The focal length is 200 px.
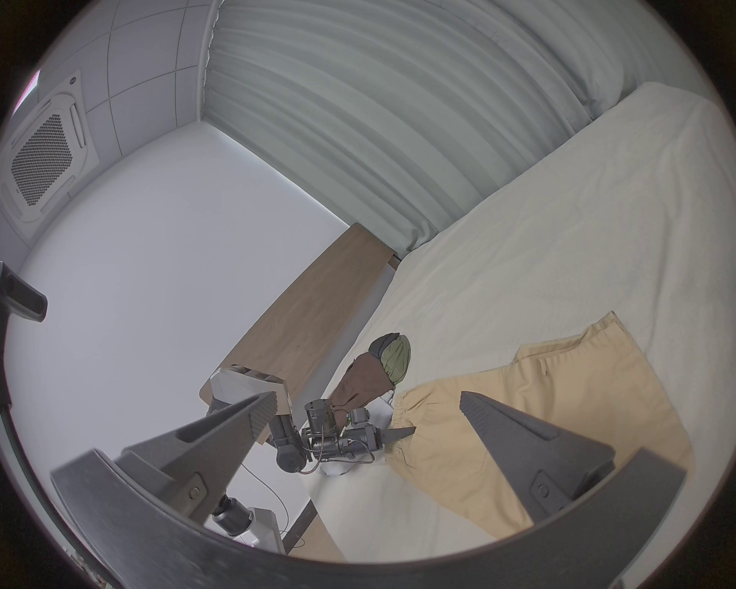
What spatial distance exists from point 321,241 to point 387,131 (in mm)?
826

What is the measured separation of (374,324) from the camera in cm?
101.0

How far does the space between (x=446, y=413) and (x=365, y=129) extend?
134.2 cm

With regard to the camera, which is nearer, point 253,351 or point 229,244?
point 253,351

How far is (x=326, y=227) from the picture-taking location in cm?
144.3

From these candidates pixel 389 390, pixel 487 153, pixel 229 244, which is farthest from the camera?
pixel 229 244

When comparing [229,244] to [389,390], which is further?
[229,244]

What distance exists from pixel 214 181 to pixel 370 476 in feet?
6.139

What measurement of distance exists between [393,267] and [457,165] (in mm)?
826

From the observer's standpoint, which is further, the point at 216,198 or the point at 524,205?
the point at 216,198

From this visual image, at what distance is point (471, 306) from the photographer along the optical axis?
1.618 ft

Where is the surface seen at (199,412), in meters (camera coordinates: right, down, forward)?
(-0.802, 0.561, 0.680)

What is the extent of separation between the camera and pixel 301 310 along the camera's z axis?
1075mm

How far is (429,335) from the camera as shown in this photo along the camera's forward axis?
570mm

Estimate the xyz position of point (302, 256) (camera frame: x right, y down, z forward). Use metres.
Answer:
(-0.426, -0.250, 1.261)

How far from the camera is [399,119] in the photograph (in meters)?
0.849

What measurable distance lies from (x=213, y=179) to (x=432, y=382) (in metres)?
1.825

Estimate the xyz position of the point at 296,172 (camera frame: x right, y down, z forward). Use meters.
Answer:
(-0.546, -0.938, 1.336)

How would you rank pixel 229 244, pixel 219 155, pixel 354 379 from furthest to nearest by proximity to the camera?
pixel 219 155
pixel 229 244
pixel 354 379

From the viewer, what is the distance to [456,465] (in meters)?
0.215

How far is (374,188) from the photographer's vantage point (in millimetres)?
1232

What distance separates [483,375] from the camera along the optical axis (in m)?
0.288

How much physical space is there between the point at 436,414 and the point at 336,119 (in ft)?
4.876
